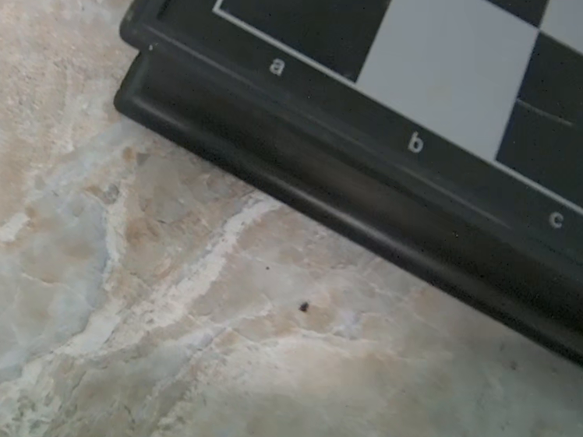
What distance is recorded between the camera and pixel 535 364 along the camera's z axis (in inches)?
7.36

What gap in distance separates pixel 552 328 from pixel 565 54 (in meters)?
0.074

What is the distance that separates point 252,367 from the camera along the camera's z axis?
155 millimetres

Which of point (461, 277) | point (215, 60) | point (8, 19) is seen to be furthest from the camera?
point (461, 277)

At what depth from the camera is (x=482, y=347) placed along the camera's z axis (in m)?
0.182

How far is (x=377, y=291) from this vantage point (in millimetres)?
174

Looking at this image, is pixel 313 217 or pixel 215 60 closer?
pixel 215 60

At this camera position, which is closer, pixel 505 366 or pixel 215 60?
pixel 215 60

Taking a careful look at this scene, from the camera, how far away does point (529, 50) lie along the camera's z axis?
0.159 meters

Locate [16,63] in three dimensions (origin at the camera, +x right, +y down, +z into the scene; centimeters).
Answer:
(-8.5, -4.6, 14.8)

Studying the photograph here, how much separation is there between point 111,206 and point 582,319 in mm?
138

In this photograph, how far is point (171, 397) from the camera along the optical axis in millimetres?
145

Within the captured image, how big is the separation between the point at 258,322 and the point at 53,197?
7.1 cm

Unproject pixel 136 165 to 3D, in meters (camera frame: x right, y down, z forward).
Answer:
(-0.048, -0.015, 0.155)

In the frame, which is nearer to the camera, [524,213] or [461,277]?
[524,213]

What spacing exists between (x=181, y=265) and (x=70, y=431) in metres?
0.055

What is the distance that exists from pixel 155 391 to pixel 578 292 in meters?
0.109

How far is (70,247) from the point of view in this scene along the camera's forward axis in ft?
0.469

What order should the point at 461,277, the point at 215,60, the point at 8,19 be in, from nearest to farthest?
the point at 215,60, the point at 8,19, the point at 461,277

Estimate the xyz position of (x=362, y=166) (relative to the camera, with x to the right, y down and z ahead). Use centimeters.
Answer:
(1.5, -1.2, 13.8)

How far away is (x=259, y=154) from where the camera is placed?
0.162m

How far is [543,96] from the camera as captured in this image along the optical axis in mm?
157

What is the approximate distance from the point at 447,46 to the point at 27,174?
0.388 ft
